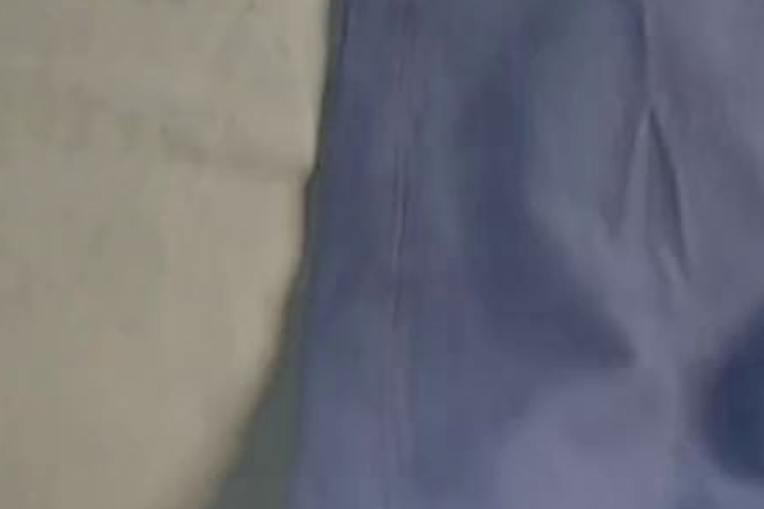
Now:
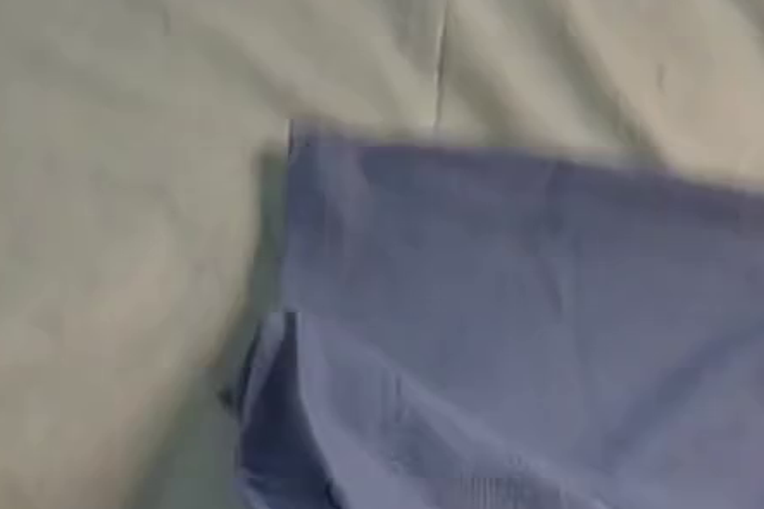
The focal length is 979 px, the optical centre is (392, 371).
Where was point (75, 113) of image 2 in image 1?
out of view
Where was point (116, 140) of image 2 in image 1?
out of view
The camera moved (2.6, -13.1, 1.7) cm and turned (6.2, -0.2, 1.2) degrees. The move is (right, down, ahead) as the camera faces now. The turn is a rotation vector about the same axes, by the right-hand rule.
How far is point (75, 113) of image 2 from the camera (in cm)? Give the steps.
In image 1: out of view, so can't triangulate
Depth by eye: about 37.0 cm
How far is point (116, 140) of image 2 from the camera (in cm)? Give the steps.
In image 1: out of view, so can't triangulate
Depth by eye: about 36.2 cm
